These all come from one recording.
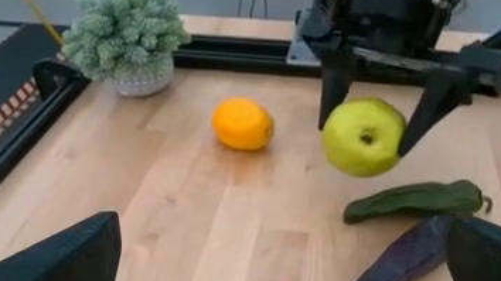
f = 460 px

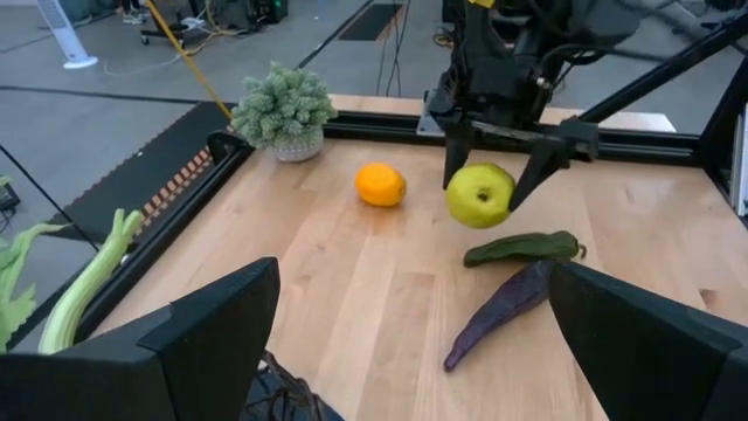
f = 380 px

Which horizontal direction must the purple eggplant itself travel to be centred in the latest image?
Left
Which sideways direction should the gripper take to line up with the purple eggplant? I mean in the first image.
Right
